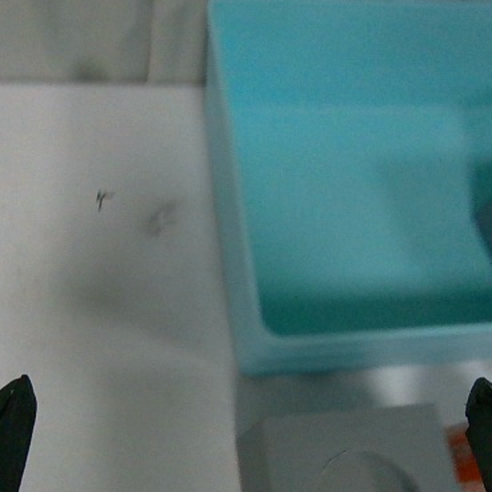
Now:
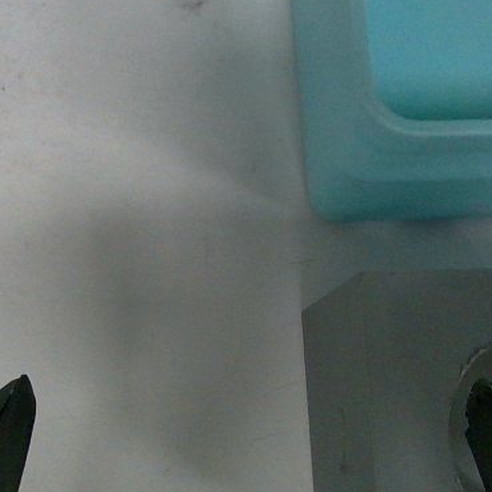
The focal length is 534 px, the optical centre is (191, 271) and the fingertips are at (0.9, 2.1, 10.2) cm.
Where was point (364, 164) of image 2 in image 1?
[265, 352]
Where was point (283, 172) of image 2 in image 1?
[219, 344]
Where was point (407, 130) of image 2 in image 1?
[284, 342]
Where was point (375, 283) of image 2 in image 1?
[273, 425]
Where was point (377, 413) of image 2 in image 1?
out of view
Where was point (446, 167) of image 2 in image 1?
[312, 354]
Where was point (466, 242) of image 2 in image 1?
[340, 386]
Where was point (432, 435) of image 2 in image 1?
out of view
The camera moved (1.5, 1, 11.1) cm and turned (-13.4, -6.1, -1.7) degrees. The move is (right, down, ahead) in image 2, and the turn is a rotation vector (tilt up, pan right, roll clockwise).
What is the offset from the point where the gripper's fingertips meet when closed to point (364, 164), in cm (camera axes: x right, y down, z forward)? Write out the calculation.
Match in image 1: (265, 352)
Lens distortion: small
With the camera's turn undone = (265, 352) rotated by (13.4, 6.1, 1.7) degrees = (323, 230)
Shift in y = 230 - 164 = 66 px
Pixels from centre = 230 - 271 = -41 px
Depth = (focal length × move down - pixels from centre × move ahead) / shift = (534 × 1 - (-41) × 11.1) / 66 = (534 - (-455.1)) / 66 = 989.1 / 66 = 15.0 cm
Right of the camera = (x - centre x) × depth / focal length = (364 - 191) × 15.0 / 534 = 4.9 cm
Down from the camera = (y - centre y) × depth / focal length = (164 - 271) × 15.0 / 534 = -3.0 cm
From the fingertips = (right, down, depth) - fingertips = (4.9, -3.0, 15.0) - (0.9, 2.1, 10.2) = (4.0, -5.1, 4.8) cm
Between the fingers? no
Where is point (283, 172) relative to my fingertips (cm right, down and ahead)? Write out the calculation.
Match in image 1: (219, 344)
Lens distortion: small
With the camera's turn undone = (219, 344) rotated by (13.4, 6.1, 1.7) degrees = (276, 220)
Shift in y = 220 - 172 = 48 px
Pixels from centre = 220 - 271 = -51 px
Depth = (focal length × move down - pixels from centre × move ahead) / shift = (534 × 1 - (-51) × 11.1) / 48 = (534 - (-566.1)) / 48 = 1100.1 / 48 = 22.9 cm
Right of the camera = (x - centre x) × depth / focal length = (283 - 191) × 22.9 / 534 = 3.9 cm
Down from the camera = (y - centre y) × depth / focal length = (172 - 271) × 22.9 / 534 = -4.2 cm
From the fingertips = (right, down, depth) - fingertips = (3.9, -4.2, 22.9) - (0.9, 2.1, 10.2) = (3.0, -6.3, 12.7) cm
Between the fingers? no
